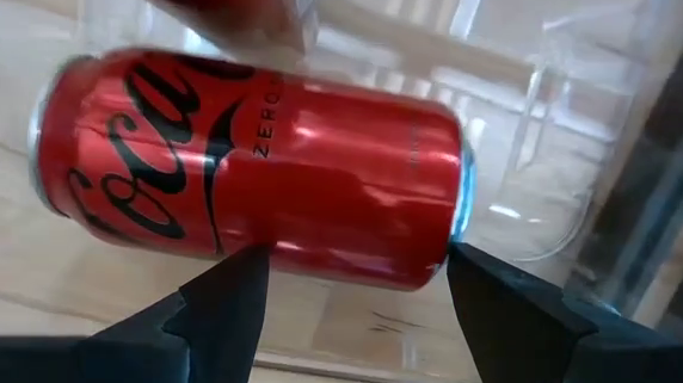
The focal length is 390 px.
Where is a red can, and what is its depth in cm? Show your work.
Location: (204, 156)
Endpoints: (31, 128), (470, 204)
Span in pixels = sqrt((470 - 31)**2 + (204 - 128)**2) = 446 px
True span ~ 11.7 cm
Depth = focal length * true span / span in pixels = 390 * 11.7 / 446 = 10.2 cm
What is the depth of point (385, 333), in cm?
19.0
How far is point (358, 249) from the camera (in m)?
0.10
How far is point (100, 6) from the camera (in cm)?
15.5
